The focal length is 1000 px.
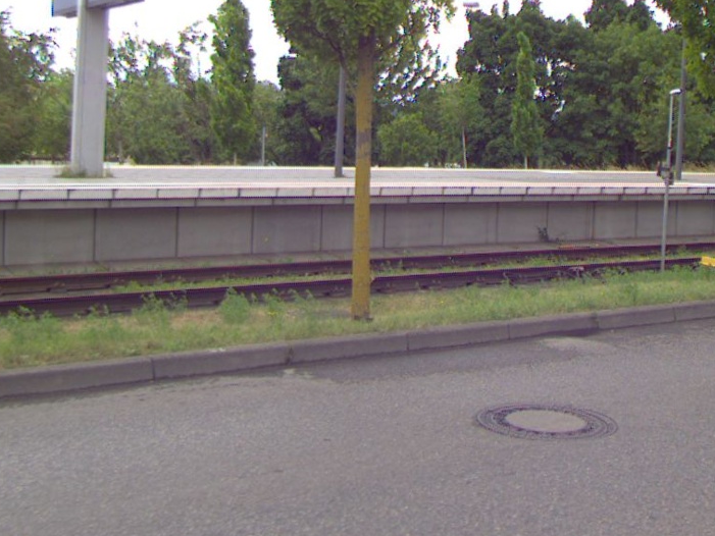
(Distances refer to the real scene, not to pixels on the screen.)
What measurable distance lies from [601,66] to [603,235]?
35.1 metres

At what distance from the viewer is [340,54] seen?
954 cm

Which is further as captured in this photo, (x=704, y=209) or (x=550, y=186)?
(x=704, y=209)

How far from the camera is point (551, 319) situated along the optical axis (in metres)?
8.45

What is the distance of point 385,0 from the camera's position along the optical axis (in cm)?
842

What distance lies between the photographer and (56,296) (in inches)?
420

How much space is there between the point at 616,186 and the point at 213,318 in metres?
11.3

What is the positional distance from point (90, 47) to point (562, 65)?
3945 cm

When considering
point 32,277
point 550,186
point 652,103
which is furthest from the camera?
point 652,103

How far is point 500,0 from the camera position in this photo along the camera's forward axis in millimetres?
53015

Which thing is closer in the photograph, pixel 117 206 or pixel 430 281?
pixel 430 281

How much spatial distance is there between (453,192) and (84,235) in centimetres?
595

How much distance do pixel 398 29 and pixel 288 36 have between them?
3.65ft

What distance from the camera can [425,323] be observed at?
781 centimetres

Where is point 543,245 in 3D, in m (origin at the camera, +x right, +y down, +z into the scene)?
(3.03, -0.37, 16.44)

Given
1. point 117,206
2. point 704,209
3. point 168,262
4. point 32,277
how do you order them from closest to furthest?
point 32,277 → point 168,262 → point 117,206 → point 704,209

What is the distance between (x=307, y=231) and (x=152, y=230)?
255 cm

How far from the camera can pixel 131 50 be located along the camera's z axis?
28777 millimetres

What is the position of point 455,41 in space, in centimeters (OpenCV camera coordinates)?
(539, -1198, 5423)

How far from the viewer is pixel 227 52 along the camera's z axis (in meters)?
32.1

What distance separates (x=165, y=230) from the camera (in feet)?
47.1

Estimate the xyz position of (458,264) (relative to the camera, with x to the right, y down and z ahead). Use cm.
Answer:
(136, -6, 1365)

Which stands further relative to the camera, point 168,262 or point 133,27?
point 133,27
